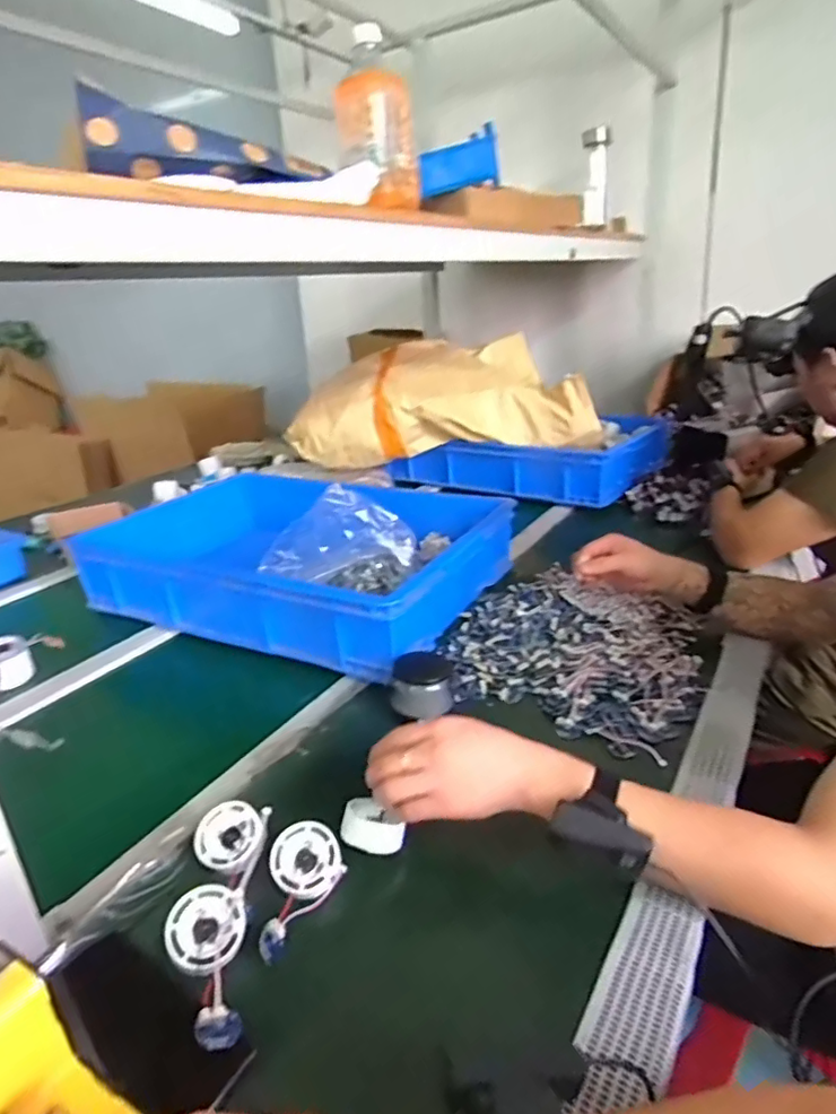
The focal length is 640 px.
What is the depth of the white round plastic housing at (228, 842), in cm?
55.0
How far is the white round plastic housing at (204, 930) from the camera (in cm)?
46.9
